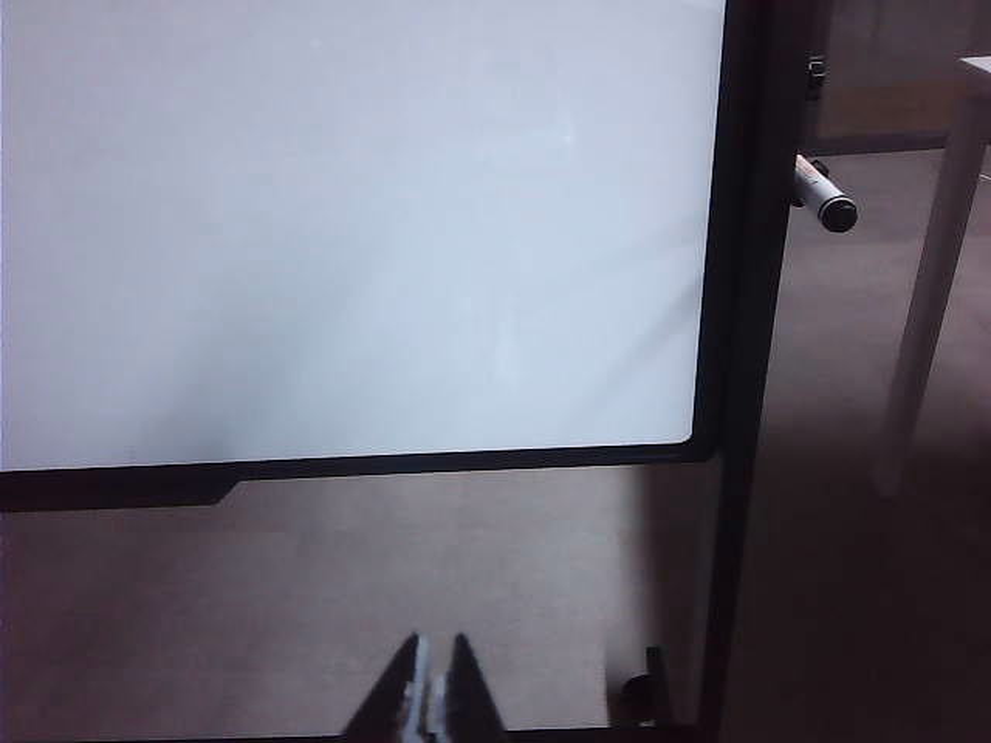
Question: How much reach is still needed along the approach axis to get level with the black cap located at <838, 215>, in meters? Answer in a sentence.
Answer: Only counting the approach direction, the black cap located at <838, 215> is forward of the fingertip plane by 0.268 m.

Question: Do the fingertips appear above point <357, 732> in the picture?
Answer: Yes.

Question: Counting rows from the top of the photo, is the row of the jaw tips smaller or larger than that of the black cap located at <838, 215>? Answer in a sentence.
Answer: The row number is larger for the jaw tips.

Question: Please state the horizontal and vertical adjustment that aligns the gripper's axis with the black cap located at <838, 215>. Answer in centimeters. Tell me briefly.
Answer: You'd move 16.3 cm to the right and 3.2 cm down.

